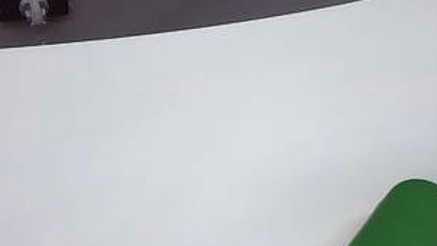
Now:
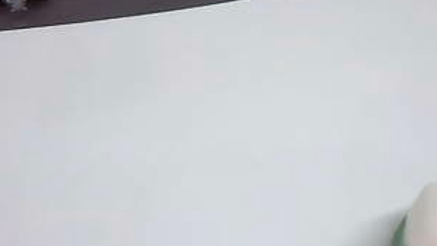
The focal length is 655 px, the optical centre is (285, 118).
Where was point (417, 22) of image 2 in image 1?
[428, 43]
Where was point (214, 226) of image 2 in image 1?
[224, 241]
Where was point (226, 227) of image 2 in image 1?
[236, 242]
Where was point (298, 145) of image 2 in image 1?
[308, 162]
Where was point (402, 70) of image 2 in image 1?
[413, 90]
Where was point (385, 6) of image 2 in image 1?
[397, 27]
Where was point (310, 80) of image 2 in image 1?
[321, 98]
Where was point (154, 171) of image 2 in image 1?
[166, 185]
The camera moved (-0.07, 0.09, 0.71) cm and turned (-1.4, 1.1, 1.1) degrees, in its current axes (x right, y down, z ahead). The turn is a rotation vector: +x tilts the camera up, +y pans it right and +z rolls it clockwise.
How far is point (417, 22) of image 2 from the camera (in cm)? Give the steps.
Match in image 1: (428, 43)
Lens distortion: small
With the camera's turn undone = (428, 43) rotated by (1.4, -1.1, -1.1) degrees = (414, 24)
Parallax in x = 414 - 417 = -3 px, too small to triangulate
Depth by eye ~ 49.8 cm
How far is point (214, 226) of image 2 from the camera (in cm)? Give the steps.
Match in image 1: (224, 241)
Lens distortion: small
With the camera's turn undone = (224, 241) rotated by (1.4, -1.1, -1.1) degrees = (214, 226)
Parallax in x = 214 - 214 = 0 px, too small to triangulate
Depth by eye ~ 37.2 cm
